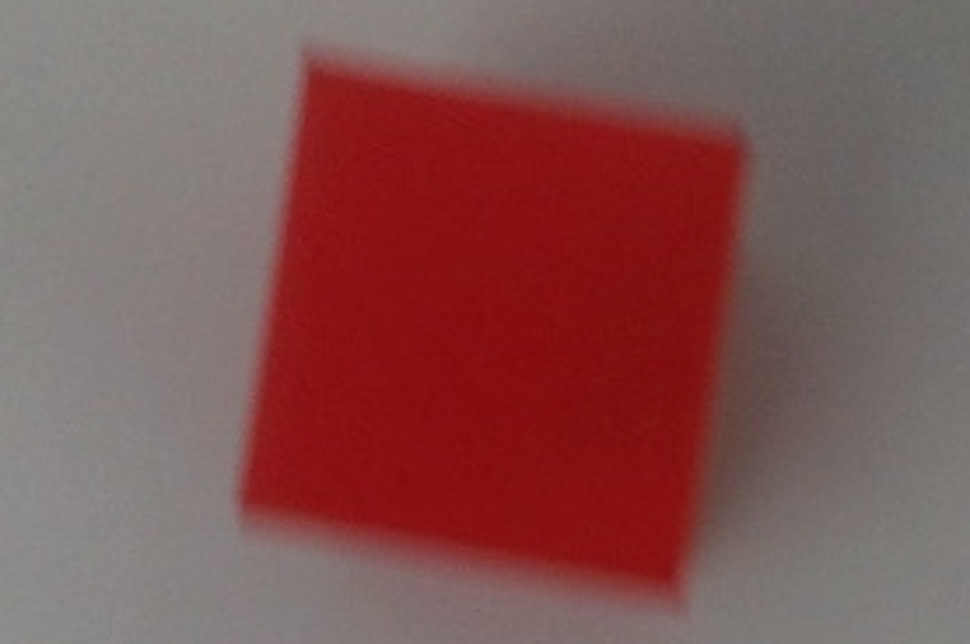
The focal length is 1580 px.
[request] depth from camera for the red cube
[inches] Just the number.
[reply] 6.8
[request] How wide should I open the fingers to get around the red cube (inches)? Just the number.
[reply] 1.9
